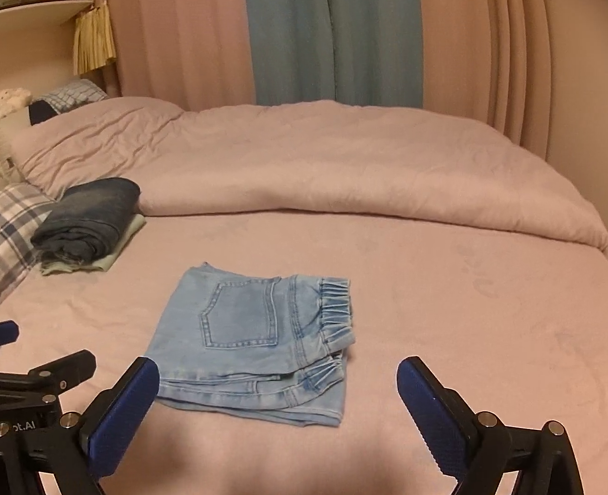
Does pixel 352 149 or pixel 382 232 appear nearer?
pixel 382 232

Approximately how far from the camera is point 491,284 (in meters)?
0.376

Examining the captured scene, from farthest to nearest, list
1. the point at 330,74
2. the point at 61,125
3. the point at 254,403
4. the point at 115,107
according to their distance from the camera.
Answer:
the point at 330,74 > the point at 115,107 > the point at 61,125 > the point at 254,403

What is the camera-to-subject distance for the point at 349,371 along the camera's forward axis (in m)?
0.281

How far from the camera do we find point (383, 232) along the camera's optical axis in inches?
19.54

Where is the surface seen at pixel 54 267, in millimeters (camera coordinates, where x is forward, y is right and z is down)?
(434, -526, 28)

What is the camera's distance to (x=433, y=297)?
36.5cm

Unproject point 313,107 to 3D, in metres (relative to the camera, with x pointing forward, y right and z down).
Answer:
(0.983, 0.044, -0.524)

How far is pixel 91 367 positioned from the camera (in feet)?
0.397

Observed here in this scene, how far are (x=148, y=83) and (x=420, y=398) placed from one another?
5.123 ft

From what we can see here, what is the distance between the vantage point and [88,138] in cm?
70.9

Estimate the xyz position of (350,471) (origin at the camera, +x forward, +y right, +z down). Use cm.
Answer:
(19.3, 4.6, 19.3)

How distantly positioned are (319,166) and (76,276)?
1.775 ft

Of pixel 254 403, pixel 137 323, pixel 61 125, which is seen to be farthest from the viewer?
pixel 61 125

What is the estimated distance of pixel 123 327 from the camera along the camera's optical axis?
13.23 inches

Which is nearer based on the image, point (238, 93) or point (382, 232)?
point (382, 232)

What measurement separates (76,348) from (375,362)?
407 mm

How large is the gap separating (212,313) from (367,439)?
0.229m

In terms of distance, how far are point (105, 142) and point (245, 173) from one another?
2.036ft

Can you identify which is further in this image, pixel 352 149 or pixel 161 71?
pixel 161 71

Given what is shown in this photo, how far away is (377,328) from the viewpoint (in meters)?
0.330

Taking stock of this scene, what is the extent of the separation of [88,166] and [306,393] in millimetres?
888

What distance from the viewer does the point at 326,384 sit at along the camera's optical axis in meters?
0.241
